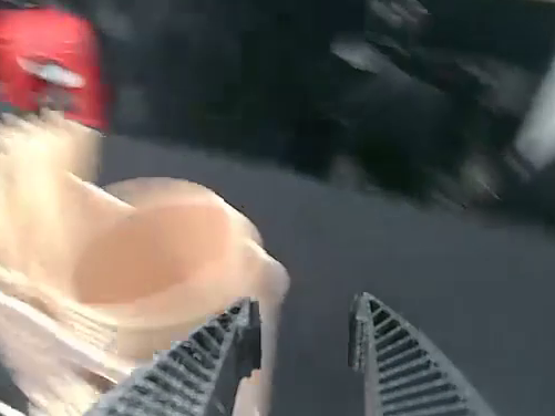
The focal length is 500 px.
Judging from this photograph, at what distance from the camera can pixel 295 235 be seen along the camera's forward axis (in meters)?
0.408

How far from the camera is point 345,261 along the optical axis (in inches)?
15.26

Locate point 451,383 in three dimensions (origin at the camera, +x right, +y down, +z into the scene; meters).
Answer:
(0.031, 0.032, 0.090)

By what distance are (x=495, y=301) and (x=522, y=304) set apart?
19 mm

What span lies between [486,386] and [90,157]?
38.5 centimetres

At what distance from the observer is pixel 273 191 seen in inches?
17.43

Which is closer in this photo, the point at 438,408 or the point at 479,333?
the point at 438,408

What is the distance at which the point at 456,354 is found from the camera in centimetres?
33.2

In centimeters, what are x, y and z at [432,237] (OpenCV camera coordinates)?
(12.6, 2.4, 40.4)

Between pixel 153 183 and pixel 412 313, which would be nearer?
pixel 412 313

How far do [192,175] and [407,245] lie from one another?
200 mm

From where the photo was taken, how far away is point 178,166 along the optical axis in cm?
46.8

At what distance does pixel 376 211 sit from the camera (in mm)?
425

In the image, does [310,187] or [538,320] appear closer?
[538,320]

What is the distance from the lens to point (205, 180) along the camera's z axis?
17.87 inches

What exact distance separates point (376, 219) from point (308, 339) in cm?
12.7

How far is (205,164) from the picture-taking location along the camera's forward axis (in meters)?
0.469
